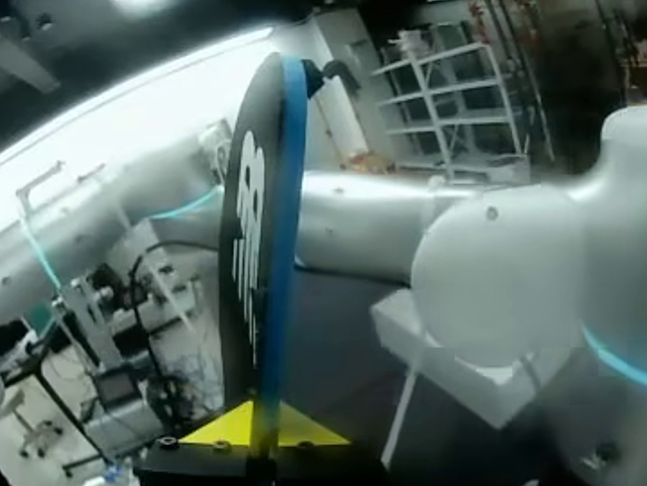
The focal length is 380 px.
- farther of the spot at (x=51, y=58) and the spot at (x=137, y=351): spot at (x=51, y=58)
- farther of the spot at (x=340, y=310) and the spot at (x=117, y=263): spot at (x=117, y=263)
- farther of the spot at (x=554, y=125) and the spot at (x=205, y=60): spot at (x=205, y=60)
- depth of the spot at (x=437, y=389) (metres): 0.65
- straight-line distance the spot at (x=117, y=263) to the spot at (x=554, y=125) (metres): 4.73
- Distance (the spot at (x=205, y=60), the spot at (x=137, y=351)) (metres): 3.68
